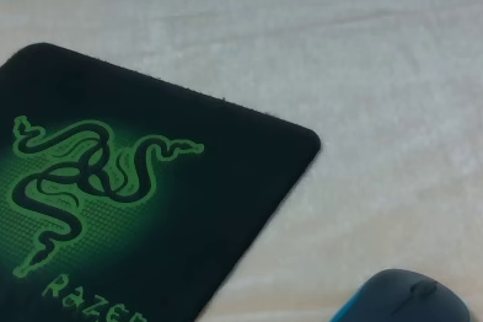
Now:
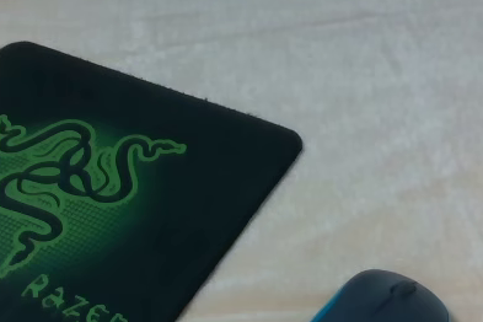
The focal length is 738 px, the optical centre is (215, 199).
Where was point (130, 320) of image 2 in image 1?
[150, 319]
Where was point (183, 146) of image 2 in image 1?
[201, 146]
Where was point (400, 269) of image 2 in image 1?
[420, 269]
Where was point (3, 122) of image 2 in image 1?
[22, 123]
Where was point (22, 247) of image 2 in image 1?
[42, 247]
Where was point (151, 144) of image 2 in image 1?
[169, 144]
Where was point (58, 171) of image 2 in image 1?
[77, 171]
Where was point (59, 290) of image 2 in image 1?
[79, 290]
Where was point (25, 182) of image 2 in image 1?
[44, 182]
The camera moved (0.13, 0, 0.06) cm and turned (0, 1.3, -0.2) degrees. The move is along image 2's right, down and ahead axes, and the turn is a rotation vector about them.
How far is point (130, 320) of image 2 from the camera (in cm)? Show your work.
In image 1: (150, 319)
Lens distortion: small
With the camera's turn undone = (150, 319) rotated by (0, -1.3, 0.2) degrees = (133, 319)
Disparity in x = 133 - 130 = 3 px, too small to triangulate
Depth by eye ≈ 43.6 cm
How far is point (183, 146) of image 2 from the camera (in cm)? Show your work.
In image 1: (201, 146)
Lens distortion: small
With the camera's turn undone = (201, 146) rotated by (0, -1.3, 0.2) degrees = (184, 146)
Disparity in x = 184 - 183 = 1 px, too small to triangulate
Depth by eye ≈ 52.9 cm
